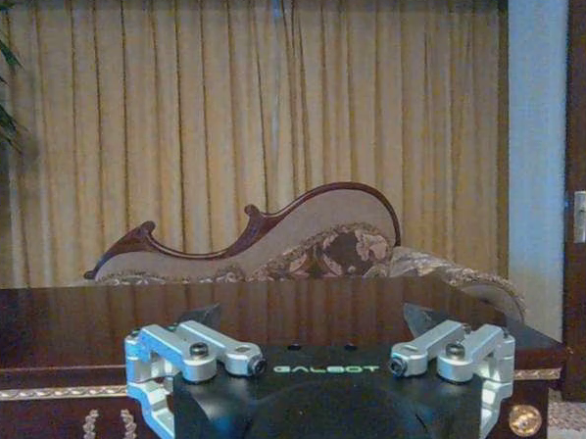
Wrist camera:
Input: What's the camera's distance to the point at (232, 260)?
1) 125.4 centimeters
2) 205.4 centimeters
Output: 2
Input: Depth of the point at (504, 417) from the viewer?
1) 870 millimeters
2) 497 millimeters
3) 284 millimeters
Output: 2
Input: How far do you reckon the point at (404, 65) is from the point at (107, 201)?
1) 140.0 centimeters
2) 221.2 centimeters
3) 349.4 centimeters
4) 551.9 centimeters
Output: 2
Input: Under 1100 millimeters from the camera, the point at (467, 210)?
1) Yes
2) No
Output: 2
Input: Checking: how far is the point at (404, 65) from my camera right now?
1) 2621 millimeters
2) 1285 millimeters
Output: 1
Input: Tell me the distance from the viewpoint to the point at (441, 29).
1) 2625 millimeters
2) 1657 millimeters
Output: 1
